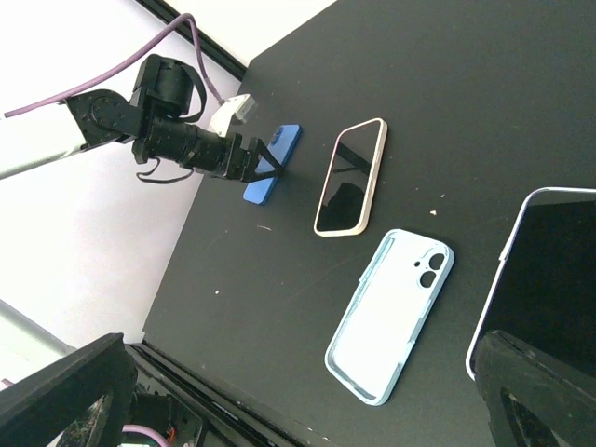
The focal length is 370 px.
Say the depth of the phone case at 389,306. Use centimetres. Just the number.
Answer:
33.5
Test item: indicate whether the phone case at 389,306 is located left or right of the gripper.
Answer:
right
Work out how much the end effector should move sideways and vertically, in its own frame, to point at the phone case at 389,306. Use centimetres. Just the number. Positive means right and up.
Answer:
(8.1, -14.3)
